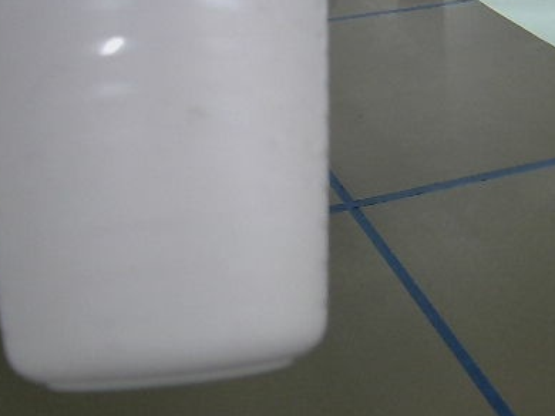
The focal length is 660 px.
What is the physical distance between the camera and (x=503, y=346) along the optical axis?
490 mm

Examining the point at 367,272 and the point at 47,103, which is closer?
the point at 47,103

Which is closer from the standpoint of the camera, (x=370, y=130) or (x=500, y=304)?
(x=500, y=304)

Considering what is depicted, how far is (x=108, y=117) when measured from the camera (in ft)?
0.441

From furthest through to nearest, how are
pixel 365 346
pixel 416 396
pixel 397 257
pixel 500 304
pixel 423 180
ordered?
pixel 423 180 > pixel 397 257 > pixel 500 304 > pixel 365 346 > pixel 416 396

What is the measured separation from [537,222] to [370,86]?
0.904 ft

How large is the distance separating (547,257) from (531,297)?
54 mm

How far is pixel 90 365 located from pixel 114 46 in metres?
0.068

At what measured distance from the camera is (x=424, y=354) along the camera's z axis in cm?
48.2

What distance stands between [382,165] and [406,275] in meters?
0.154

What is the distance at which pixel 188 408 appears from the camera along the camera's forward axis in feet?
1.441

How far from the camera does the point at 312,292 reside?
0.161 m

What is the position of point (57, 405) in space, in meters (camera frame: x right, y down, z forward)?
(-0.146, 0.131, 0.436)

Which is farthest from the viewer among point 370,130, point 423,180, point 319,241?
point 370,130

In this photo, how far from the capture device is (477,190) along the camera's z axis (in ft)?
2.088

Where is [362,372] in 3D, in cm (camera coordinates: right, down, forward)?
(5.8, 11.3, 46.7)

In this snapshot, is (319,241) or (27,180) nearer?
(27,180)

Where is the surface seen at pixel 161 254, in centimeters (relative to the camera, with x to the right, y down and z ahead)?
(-2.5, 1.0, 13.9)

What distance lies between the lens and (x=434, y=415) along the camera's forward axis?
1.453ft

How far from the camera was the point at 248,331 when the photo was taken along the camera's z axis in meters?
0.146

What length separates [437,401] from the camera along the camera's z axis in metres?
0.452

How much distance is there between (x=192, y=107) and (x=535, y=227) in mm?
519

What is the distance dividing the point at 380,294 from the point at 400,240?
0.227ft
